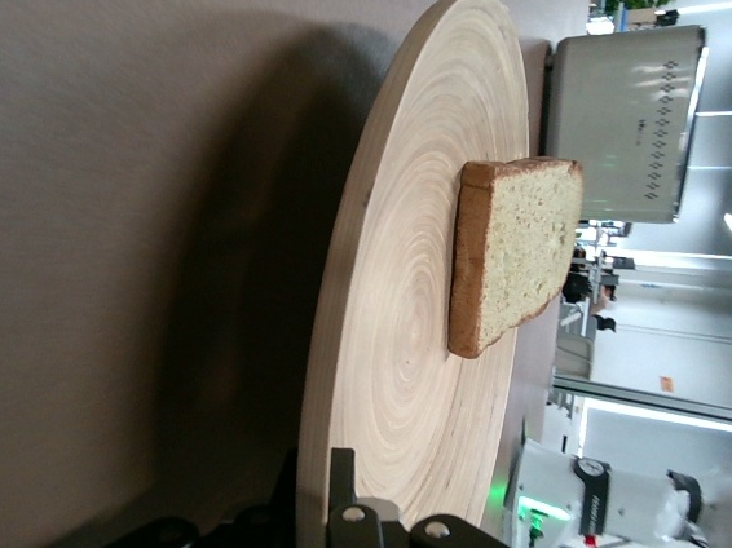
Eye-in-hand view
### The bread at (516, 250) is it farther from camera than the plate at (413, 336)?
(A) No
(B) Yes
(B)

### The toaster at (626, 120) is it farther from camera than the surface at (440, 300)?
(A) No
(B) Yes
(B)

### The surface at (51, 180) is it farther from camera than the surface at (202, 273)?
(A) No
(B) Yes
(A)

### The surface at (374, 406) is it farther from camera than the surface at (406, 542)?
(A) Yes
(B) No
(A)

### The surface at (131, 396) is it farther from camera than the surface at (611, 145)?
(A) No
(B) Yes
(A)

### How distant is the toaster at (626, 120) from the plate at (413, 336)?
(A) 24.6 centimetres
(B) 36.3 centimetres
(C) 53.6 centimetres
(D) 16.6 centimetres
(C)

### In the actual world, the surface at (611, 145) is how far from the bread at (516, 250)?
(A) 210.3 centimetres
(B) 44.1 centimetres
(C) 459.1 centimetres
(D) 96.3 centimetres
(B)

